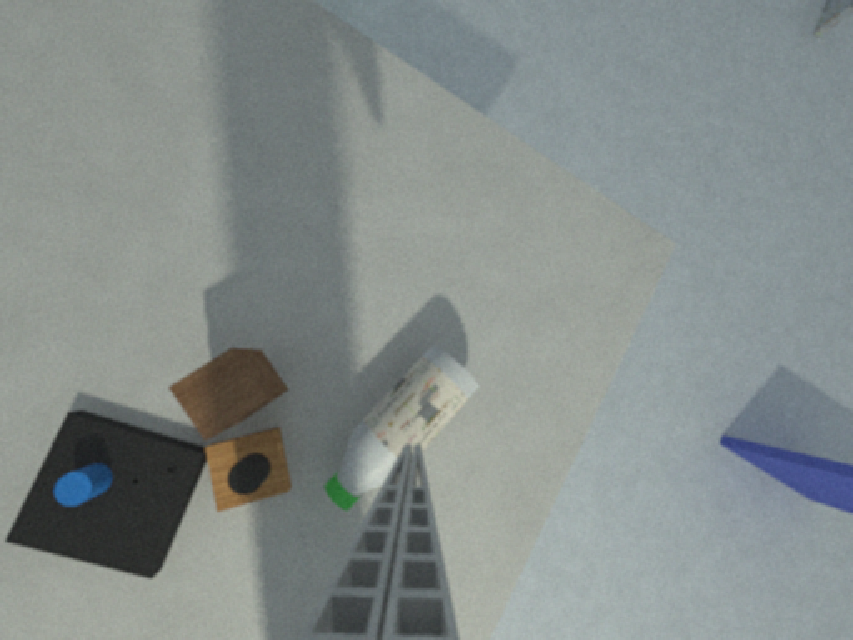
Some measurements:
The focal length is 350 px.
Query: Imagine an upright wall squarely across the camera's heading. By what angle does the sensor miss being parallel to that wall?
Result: 80 deg
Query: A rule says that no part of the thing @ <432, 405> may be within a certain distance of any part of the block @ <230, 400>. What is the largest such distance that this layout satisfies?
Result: 3 inches
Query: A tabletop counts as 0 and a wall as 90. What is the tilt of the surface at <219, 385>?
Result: 0 deg
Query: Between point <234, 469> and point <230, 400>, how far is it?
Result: 3 inches
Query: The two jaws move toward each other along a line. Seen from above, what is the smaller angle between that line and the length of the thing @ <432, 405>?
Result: 47 deg
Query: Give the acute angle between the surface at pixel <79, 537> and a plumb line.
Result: 90 deg
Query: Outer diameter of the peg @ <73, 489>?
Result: 1 inch
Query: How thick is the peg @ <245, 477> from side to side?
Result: 1 inch
